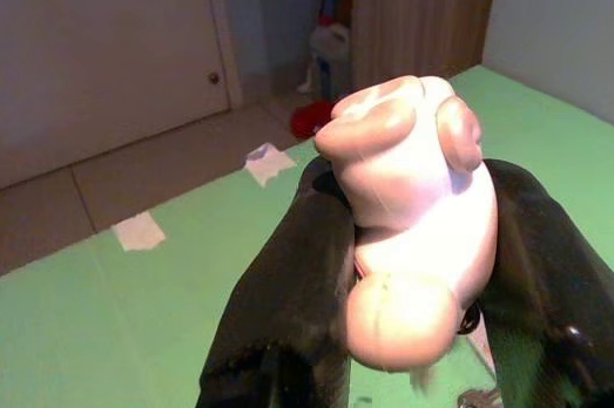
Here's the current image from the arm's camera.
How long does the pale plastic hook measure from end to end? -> 4.4 cm
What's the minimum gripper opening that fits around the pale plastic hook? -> 2.2 cm
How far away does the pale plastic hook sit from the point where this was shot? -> 7.2 cm
